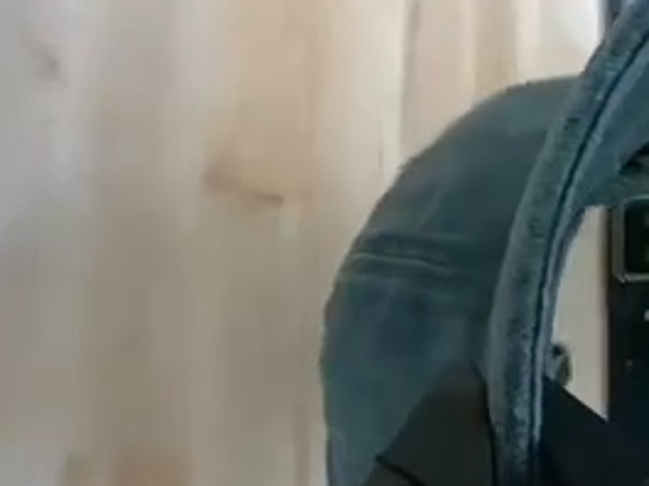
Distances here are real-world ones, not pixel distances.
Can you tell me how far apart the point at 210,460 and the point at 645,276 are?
23.5 centimetres

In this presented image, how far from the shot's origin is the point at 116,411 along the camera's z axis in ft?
0.909

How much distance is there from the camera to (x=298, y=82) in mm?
325

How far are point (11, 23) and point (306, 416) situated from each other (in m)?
0.172

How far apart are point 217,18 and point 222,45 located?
0.033 ft

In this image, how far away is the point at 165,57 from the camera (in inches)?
11.63

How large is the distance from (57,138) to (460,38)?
192mm

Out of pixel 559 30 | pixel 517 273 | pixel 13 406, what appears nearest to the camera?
pixel 517 273

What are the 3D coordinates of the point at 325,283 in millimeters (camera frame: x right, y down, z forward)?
(2, 17, 325)

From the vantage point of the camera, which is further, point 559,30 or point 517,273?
point 559,30

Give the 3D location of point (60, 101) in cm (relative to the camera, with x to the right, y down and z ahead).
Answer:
(-8.5, -4.6, 27.5)

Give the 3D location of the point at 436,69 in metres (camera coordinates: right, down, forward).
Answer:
(0.052, -0.079, 0.365)

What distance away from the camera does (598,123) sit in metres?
0.088

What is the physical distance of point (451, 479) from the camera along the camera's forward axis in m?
0.071

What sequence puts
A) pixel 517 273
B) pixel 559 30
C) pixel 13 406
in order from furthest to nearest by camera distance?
pixel 559 30 > pixel 13 406 > pixel 517 273

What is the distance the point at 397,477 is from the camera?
0.072 meters

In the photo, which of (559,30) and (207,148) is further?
(559,30)

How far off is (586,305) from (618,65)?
1.119ft

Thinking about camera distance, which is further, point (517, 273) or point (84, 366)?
point (84, 366)

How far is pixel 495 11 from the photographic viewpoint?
38.9cm

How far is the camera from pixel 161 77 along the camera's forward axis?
0.966ft

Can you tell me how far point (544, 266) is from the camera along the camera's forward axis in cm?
8.6
